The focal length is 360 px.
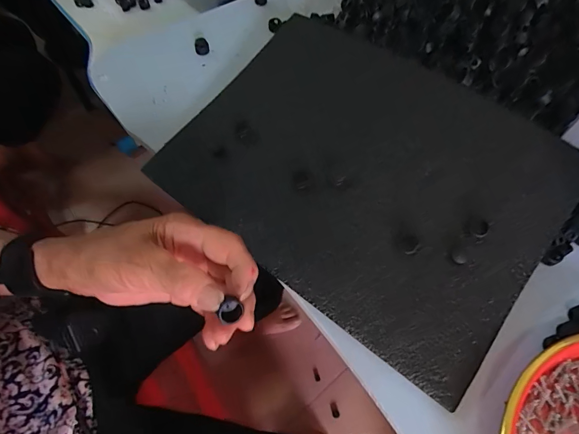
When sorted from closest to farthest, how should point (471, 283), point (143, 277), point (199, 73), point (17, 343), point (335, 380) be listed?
1. point (143, 277)
2. point (471, 283)
3. point (17, 343)
4. point (199, 73)
5. point (335, 380)

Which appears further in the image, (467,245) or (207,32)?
(207,32)

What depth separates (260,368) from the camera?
113.8cm

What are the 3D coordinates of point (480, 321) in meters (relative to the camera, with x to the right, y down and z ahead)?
(0.148, 0.081, 0.281)

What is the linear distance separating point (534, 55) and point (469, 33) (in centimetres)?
6.4

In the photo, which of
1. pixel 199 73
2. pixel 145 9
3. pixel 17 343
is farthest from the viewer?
pixel 145 9

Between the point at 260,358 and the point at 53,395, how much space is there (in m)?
0.896

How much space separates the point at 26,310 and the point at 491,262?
440mm

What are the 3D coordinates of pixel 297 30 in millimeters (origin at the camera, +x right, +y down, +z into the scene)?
(9, -198, 385)

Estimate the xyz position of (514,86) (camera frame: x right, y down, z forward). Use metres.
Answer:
(0.212, -0.123, 0.343)

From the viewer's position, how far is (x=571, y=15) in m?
0.332

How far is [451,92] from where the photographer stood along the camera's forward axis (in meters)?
0.344

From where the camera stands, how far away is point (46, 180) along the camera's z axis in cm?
103.8

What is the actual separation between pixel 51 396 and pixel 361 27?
460 mm

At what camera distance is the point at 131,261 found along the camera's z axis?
0.737 ft

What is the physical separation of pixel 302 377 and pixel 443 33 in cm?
82.8

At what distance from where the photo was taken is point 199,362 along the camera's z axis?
1132mm

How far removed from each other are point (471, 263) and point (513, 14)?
25.2cm

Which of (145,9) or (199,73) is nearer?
(199,73)

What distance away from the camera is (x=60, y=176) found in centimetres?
105.7

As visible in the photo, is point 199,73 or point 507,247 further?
point 199,73

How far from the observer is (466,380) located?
26.7 cm

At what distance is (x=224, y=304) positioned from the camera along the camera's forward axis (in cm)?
23.3
